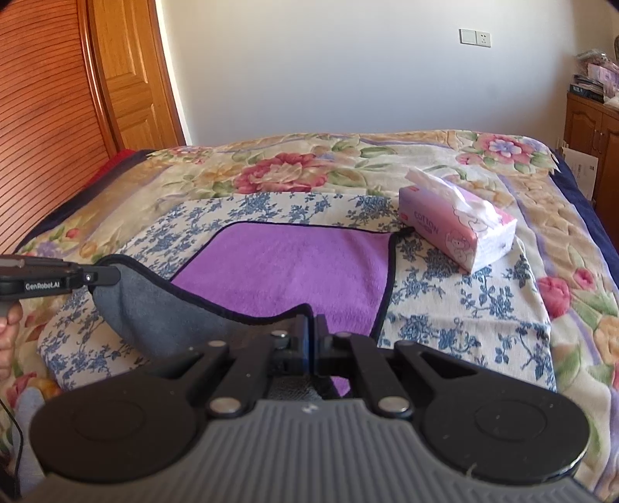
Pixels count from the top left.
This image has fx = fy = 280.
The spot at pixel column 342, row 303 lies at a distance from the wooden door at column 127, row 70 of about 1.964 m.
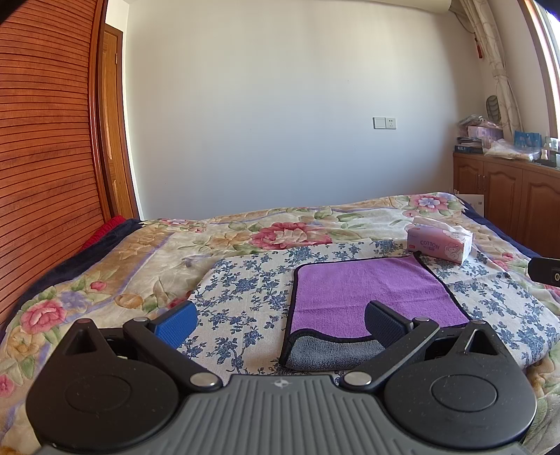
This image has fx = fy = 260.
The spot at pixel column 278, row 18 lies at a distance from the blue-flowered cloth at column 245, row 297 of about 1.992 m.
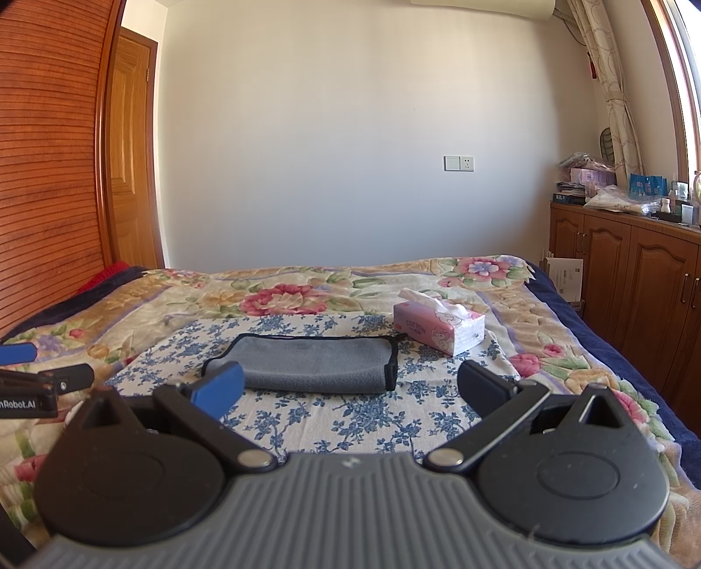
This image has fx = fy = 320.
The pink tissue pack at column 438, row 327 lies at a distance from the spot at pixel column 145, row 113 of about 2.294 m.
